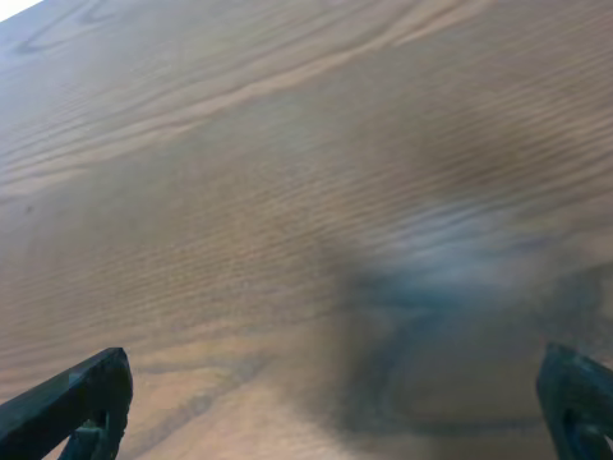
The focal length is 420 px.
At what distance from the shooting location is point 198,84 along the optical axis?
32.6 centimetres

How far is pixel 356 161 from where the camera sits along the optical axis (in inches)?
9.27

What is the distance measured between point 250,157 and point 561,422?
222 millimetres

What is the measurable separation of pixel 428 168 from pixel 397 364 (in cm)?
10.2

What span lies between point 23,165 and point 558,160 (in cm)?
39.9

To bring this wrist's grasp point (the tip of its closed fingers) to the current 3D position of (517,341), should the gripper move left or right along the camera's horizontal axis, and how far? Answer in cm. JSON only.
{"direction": "right", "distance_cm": 8.0}

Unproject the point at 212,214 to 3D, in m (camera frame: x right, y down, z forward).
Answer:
(-0.057, -0.010, 0.257)

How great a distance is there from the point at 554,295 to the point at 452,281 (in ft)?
0.136

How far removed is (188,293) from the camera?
23.5 cm

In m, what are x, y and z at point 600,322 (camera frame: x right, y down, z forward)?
(0.115, 0.036, 0.154)

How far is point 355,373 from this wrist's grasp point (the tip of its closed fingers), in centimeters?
9.2

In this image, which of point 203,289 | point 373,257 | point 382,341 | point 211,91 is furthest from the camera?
point 211,91

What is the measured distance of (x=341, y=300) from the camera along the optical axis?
0.199 m

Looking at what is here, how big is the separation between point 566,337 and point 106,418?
6.27 inches

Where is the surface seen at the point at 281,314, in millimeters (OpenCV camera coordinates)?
(-12, 42, 208)

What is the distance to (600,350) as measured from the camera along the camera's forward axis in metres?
0.150

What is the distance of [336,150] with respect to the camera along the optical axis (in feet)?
0.804

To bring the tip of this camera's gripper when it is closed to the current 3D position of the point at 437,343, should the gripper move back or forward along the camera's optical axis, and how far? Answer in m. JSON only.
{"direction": "forward", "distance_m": 0.079}

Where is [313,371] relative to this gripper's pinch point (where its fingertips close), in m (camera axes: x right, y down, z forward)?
(-0.002, 0.030, 0.093)

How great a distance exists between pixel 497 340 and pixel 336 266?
0.081 m

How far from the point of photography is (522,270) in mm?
174

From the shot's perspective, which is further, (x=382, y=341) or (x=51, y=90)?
(x=51, y=90)

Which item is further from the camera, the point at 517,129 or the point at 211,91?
the point at 211,91

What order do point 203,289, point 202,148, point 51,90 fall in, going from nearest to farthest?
point 203,289, point 202,148, point 51,90

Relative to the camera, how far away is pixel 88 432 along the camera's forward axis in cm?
8.6

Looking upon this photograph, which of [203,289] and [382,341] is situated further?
[203,289]

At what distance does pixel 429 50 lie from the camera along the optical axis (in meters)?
0.257
